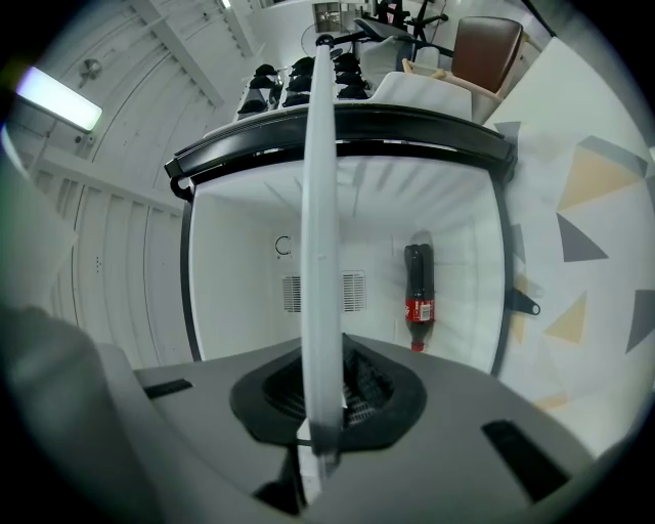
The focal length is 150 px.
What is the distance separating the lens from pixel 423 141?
127 mm

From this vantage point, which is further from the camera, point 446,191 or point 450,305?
point 450,305

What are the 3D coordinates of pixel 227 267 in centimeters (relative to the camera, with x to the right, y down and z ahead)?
(-17.0, 1.1, 22.9)

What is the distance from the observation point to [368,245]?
1.140ft

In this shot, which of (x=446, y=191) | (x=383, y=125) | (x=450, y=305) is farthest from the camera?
(x=450, y=305)

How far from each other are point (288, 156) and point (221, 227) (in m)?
0.153

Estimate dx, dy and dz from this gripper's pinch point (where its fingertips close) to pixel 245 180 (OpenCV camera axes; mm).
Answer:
(-99, -153, 59)

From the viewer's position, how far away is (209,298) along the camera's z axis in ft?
0.618

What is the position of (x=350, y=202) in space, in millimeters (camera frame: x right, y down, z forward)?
(30, -90, 226)

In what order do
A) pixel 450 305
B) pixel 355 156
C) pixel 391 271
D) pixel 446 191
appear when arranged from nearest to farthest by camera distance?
pixel 355 156
pixel 446 191
pixel 450 305
pixel 391 271

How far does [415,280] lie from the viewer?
296mm

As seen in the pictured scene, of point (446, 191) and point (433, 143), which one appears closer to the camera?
point (433, 143)

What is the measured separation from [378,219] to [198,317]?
341 millimetres

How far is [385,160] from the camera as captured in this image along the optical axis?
14.8 cm

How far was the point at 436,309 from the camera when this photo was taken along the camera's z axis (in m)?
0.280

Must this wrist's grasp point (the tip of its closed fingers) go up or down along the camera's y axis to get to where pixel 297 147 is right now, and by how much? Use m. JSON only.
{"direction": "up", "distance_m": 0.173}

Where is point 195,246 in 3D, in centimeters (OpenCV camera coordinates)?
(-18.4, -2.1, 17.2)

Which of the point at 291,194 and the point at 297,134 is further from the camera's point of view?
the point at 291,194

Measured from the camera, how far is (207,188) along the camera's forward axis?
0.549 ft

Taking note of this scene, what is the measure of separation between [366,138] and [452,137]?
0.099 metres

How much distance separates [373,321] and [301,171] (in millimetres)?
333

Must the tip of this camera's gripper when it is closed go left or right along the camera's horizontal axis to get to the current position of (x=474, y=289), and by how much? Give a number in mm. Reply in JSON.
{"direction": "right", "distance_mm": 227}

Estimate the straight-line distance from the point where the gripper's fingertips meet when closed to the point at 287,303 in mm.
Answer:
276

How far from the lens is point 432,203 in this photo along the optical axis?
0.739 ft

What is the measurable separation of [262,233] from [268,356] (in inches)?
12.09

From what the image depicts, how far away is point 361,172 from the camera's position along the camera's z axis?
0.552ft

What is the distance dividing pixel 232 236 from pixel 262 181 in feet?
0.393
